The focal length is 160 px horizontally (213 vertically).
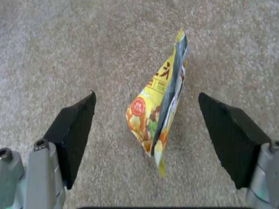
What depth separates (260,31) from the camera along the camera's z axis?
0.18 metres

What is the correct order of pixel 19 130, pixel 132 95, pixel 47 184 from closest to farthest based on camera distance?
pixel 47 184
pixel 132 95
pixel 19 130

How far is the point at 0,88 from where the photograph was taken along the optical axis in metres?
0.28

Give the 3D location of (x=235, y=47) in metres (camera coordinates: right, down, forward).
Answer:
(0.109, -0.049, 0.182)

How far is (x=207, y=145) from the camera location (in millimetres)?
165

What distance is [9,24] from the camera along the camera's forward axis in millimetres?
332

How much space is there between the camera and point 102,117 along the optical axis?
0.21 meters

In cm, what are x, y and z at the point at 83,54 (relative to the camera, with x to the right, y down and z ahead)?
(-8.7, -5.8, 24.4)

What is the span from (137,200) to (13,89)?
261 mm

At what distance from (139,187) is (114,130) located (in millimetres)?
58

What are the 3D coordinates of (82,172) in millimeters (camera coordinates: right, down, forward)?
(-71, 63, 195)

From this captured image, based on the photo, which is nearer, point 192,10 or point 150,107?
point 150,107

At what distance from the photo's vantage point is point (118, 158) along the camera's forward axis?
18.7 cm

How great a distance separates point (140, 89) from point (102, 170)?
0.287 ft

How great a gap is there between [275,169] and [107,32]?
229 millimetres

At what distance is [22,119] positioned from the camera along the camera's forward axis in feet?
0.81

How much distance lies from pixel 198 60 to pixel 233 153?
115 millimetres

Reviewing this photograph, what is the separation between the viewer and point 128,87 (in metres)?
0.21

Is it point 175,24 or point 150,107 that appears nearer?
point 150,107

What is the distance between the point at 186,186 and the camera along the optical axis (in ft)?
0.53

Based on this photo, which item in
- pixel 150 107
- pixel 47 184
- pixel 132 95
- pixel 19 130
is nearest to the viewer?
pixel 47 184

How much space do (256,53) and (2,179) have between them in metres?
0.23

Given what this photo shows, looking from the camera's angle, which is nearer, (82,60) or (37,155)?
(37,155)
